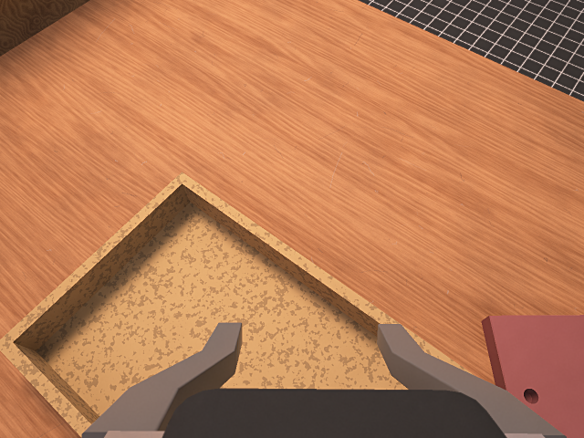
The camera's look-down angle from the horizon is 61°.
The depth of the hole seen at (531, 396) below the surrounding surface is 6 mm.
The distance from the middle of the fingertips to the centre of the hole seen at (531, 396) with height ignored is 107 mm.
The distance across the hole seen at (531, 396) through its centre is 7 mm.
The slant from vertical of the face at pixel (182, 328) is 90°.
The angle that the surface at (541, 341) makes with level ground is 0°.
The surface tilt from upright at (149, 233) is 0°.
